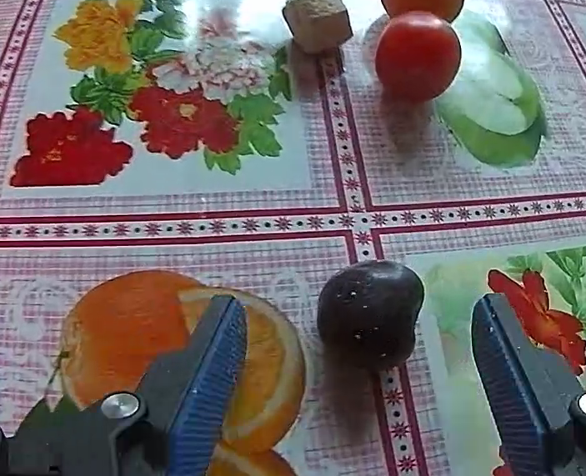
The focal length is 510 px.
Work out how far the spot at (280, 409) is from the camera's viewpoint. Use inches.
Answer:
5.1 inches.
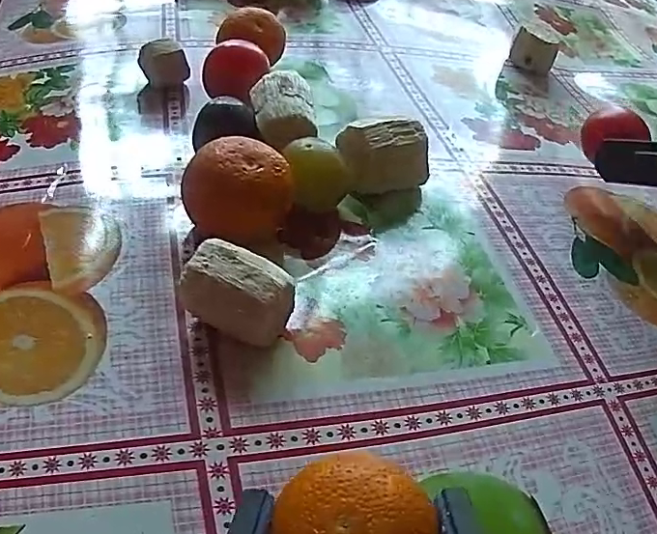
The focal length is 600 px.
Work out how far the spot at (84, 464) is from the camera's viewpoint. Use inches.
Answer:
5.3 inches.
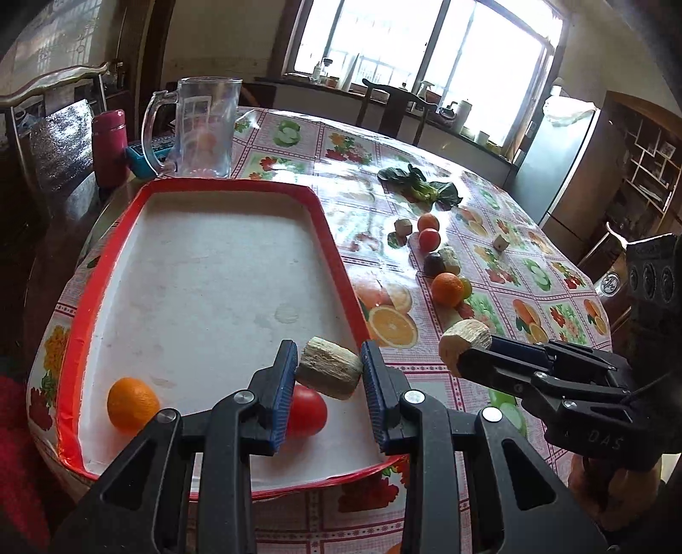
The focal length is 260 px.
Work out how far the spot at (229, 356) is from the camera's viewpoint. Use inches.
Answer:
6.7 inches.
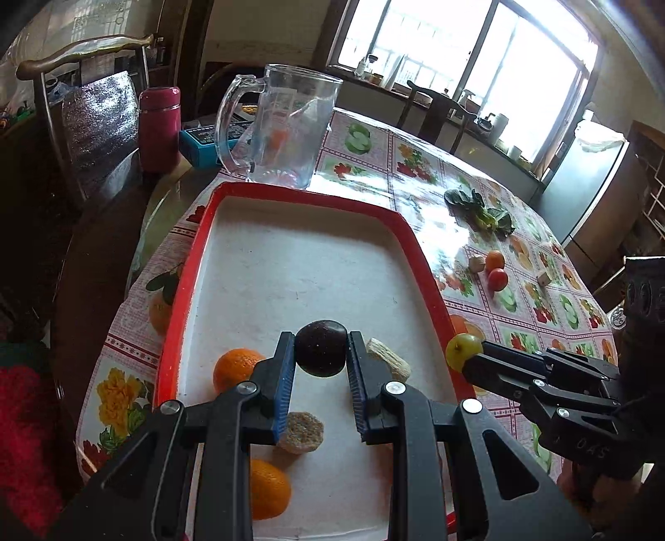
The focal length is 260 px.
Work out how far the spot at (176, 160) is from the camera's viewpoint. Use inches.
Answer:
12.9 inches.
